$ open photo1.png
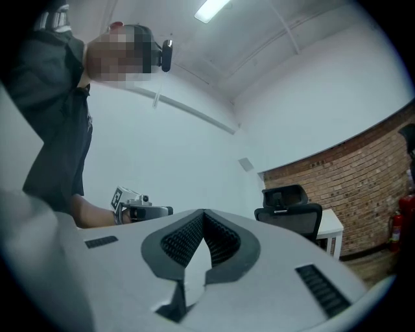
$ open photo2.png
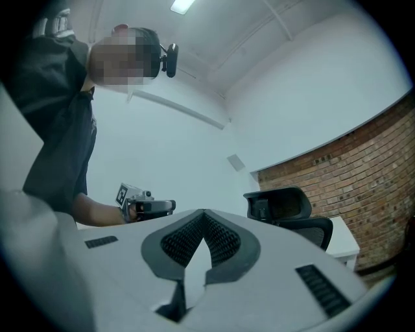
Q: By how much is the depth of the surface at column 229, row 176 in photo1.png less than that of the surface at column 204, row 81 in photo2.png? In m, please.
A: 0.36 meters
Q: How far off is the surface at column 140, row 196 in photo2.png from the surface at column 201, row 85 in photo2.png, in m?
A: 1.91 meters
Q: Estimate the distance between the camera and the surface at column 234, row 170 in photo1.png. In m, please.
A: 1.30 meters
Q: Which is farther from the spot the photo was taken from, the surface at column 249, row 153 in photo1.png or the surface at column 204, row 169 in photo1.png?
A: the surface at column 249, row 153 in photo1.png
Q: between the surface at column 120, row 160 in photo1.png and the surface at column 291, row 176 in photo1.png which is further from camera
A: the surface at column 291, row 176 in photo1.png
